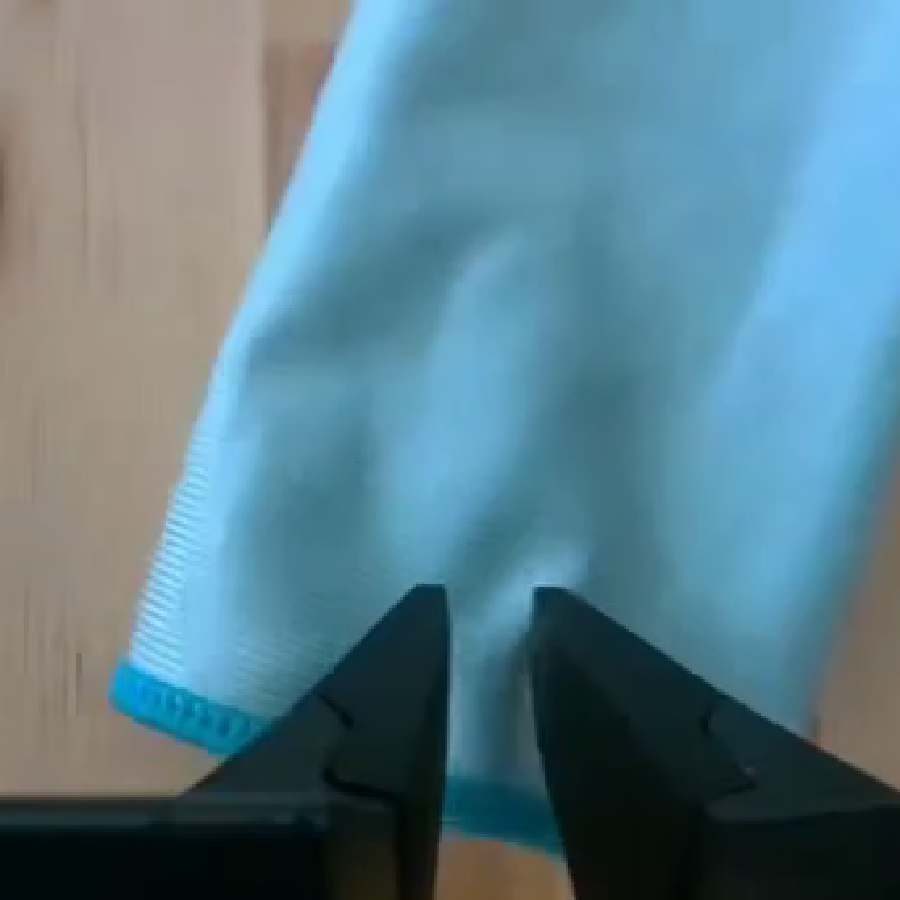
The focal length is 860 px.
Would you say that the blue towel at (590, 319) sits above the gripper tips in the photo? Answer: Yes.
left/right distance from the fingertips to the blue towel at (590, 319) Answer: Right by 1.4 centimeters.
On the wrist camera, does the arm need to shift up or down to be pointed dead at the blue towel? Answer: Up.
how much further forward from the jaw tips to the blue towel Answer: Approx. 2.7 centimeters.
